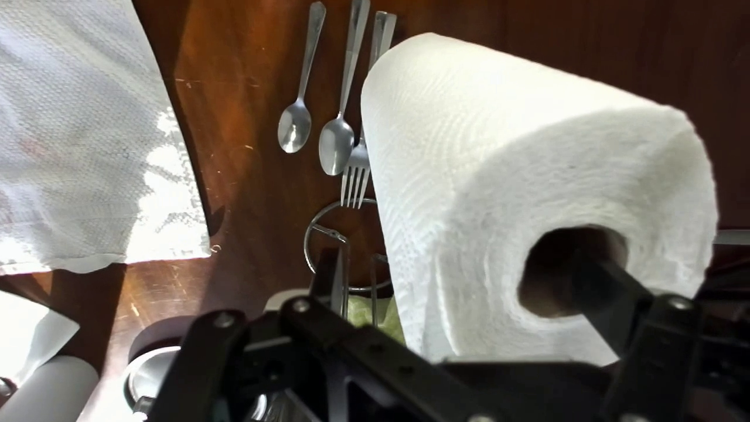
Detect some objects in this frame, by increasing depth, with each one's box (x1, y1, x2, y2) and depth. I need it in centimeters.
metal spoon: [277, 1, 326, 154]; 40.3 cm
metal spoon: [319, 0, 370, 176]; 40.8 cm
white paper towel sheet: [0, 0, 209, 274]; 41.7 cm
metal fork: [340, 11, 397, 209]; 43.3 cm
round metal container: [124, 346, 268, 421]; 55.5 cm

